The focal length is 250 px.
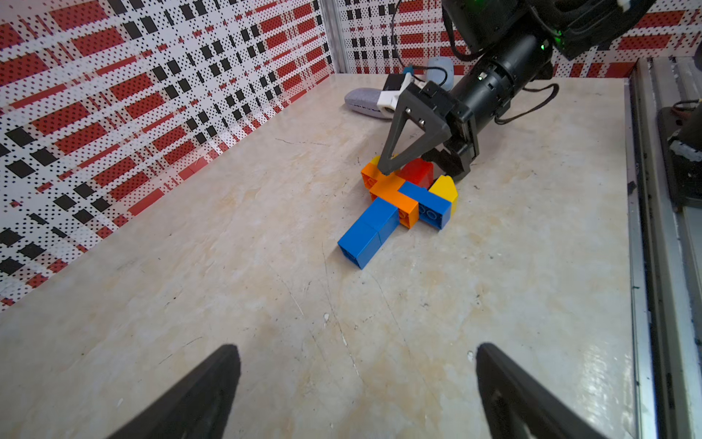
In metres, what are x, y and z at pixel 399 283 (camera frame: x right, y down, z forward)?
(0.050, 0.069, 0.274)

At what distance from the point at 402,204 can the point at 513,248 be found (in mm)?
131

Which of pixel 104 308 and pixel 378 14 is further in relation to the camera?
pixel 378 14

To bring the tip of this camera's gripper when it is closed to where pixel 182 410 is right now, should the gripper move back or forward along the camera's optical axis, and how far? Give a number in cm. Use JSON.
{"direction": "back", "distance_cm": 2.8}

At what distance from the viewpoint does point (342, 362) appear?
0.232 m

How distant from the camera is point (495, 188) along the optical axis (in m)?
0.338

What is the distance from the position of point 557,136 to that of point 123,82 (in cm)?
74.9

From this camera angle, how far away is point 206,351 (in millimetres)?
266

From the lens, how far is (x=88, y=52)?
1.321 ft

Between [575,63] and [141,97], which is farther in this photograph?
[575,63]

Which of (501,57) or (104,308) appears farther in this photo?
(104,308)

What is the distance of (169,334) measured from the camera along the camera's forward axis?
289 mm

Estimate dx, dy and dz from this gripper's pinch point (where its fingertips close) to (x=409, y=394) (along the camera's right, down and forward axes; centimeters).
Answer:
(4.6, 8.9, 11.2)

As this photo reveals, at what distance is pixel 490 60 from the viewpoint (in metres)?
0.260

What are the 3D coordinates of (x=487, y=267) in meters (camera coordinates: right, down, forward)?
(0.143, 0.052, 0.266)

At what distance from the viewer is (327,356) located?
0.783 feet

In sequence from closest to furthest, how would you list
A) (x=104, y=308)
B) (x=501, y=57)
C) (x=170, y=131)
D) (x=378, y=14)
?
(x=501, y=57), (x=104, y=308), (x=170, y=131), (x=378, y=14)

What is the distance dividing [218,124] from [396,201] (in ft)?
1.740

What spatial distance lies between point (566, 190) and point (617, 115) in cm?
20.9

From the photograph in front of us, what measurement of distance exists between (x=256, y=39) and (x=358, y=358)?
718mm

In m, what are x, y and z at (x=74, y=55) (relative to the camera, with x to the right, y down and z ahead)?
(-0.446, -0.239, 0.391)

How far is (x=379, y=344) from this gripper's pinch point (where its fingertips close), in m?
0.158

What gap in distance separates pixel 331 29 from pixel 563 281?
0.861 metres

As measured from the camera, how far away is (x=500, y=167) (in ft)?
1.195

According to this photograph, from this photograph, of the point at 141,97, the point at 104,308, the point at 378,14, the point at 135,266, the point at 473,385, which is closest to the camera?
the point at 473,385

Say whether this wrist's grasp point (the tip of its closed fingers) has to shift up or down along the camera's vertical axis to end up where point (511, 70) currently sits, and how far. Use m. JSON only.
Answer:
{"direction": "up", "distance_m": 0.190}

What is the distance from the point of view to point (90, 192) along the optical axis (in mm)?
450
